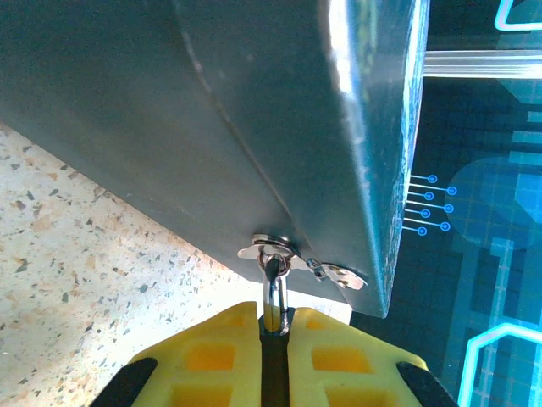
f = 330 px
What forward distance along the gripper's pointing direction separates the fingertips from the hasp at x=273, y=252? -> 1.1 centimeters.
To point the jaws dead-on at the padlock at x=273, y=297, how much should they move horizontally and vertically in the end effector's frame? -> 0.0 centimeters left, 1.4 centimeters up.
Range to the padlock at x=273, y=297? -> 8.3 centimeters.
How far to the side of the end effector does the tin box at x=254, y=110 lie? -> 0.3 centimeters left.
